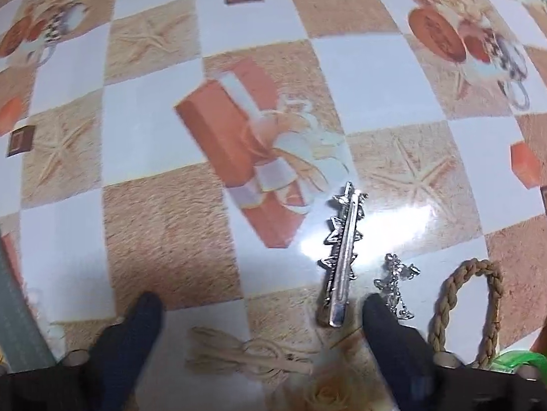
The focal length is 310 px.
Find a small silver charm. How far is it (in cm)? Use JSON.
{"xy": [397, 280], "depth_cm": 13.0}
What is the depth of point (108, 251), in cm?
13.9
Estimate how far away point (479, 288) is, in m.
0.126
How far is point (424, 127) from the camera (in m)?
0.145
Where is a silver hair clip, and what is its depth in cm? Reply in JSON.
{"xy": [341, 254], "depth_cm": 13.3}
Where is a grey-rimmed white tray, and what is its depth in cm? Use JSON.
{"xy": [0, 287], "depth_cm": 11.8}
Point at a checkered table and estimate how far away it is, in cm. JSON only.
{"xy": [166, 222], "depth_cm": 14.1}
